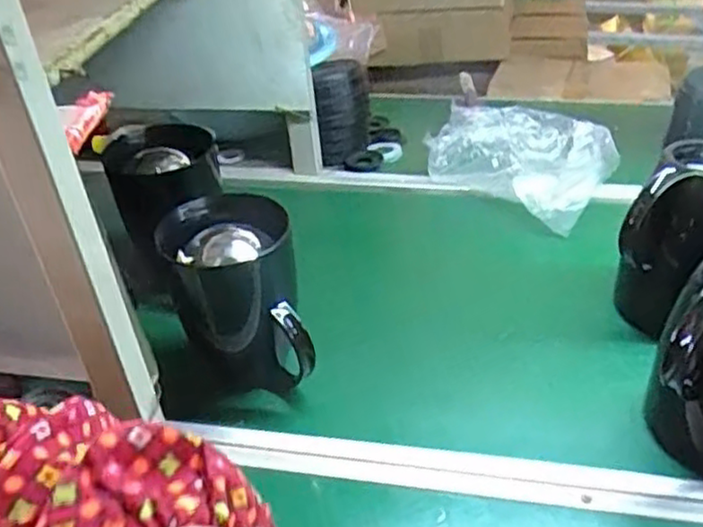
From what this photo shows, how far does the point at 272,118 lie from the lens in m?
1.131

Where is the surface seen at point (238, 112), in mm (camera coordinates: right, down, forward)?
(-176, -237, 1120)

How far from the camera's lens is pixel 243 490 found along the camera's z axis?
28.0 cm

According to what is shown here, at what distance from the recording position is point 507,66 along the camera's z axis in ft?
5.925

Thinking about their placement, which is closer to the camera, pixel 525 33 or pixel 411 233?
pixel 411 233

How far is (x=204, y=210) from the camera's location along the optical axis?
73.2cm

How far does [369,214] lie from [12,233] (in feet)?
1.926

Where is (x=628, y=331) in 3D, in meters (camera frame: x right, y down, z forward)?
(0.311, 0.076, 0.777)

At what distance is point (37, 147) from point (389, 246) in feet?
1.935

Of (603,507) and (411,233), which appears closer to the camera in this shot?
(603,507)

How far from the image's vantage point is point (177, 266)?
0.688 meters

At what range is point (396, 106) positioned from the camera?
1.311 meters

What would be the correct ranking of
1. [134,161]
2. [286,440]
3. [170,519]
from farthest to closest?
[134,161] > [286,440] > [170,519]

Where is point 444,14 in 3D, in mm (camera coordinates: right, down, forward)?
(242, -649, 1827)

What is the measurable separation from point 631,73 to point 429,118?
852 mm

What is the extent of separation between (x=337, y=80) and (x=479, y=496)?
71.4 centimetres

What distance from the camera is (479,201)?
1063 millimetres

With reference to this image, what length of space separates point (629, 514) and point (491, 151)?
60.5 cm

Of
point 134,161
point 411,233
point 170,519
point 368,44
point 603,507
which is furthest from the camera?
point 368,44

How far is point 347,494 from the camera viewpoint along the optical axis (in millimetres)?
636

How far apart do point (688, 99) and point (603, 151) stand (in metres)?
0.215

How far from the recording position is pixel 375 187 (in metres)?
1.121

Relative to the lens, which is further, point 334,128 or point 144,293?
point 334,128
